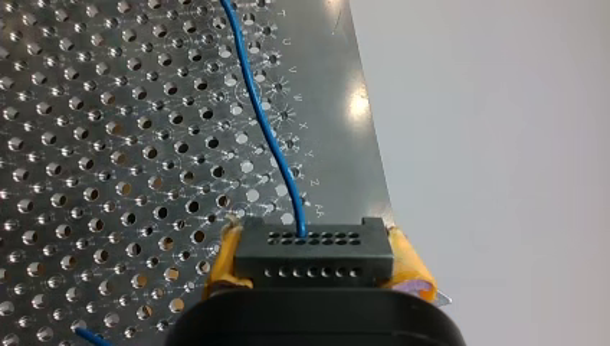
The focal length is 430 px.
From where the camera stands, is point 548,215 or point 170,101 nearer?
point 170,101

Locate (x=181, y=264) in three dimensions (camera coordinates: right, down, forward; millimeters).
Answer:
(-80, 51, 280)

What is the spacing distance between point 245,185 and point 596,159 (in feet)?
0.855

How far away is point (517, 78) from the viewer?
0.323 m

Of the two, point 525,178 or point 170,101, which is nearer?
point 170,101

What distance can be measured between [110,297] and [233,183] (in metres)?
0.105

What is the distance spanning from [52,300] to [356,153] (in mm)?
215

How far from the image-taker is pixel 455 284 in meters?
0.305

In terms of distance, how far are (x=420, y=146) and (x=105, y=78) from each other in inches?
8.61

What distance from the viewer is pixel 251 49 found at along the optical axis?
0.981 feet

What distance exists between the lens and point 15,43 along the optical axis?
281 millimetres

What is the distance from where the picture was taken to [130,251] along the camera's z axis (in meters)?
0.278

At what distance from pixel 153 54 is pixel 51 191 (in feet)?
0.360

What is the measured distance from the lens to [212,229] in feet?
0.931

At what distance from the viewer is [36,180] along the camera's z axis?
27.5 centimetres

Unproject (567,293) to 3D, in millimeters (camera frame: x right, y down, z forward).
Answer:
(187, 78, 312)

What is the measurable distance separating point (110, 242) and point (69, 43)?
0.133m

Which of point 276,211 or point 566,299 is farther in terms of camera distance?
point 566,299

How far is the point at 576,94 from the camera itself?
0.328 metres

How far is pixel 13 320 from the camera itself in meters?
0.266

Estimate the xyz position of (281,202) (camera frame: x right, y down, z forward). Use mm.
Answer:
(-17, 12, 290)
